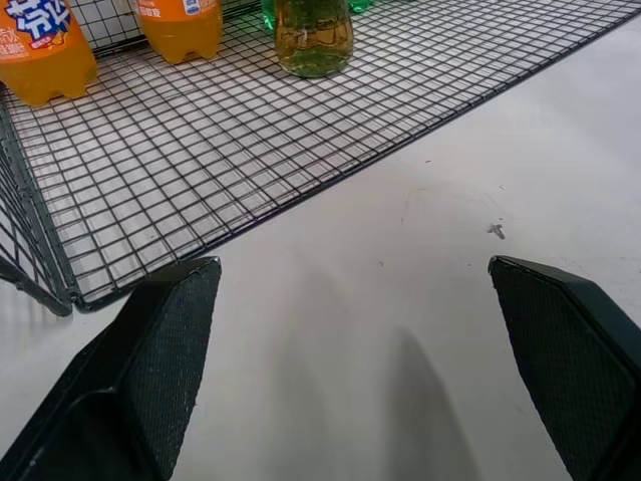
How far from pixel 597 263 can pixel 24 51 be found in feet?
1.06

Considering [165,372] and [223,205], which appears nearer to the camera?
[165,372]

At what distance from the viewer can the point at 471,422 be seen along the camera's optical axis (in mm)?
108

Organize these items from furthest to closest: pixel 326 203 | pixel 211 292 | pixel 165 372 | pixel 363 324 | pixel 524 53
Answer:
pixel 524 53 > pixel 326 203 > pixel 363 324 > pixel 211 292 > pixel 165 372

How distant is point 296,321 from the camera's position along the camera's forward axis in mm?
137

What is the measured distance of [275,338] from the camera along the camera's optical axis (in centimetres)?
13.2

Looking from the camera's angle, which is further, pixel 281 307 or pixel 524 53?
pixel 524 53

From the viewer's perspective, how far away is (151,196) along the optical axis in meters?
0.19

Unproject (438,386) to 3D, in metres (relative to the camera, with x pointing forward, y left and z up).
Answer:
(0.116, -0.035, -0.043)

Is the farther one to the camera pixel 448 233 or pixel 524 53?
pixel 524 53

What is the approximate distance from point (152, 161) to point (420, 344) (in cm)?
16.8

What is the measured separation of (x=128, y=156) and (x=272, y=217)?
0.10 metres

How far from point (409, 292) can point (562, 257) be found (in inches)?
2.42

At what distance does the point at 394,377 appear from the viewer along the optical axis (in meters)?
0.12

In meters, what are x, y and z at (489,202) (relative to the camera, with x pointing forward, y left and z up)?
(0.173, -0.074, 0.017)

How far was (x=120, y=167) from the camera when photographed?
21.1cm

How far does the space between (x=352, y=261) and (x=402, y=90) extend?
145 mm

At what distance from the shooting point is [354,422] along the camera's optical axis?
0.11 m

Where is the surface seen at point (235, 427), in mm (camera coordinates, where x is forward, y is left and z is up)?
(112, 24, -54)

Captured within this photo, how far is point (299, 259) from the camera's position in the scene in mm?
157

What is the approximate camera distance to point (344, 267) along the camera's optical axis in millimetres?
153

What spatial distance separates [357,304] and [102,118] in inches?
8.38

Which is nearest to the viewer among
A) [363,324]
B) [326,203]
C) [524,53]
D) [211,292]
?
[211,292]
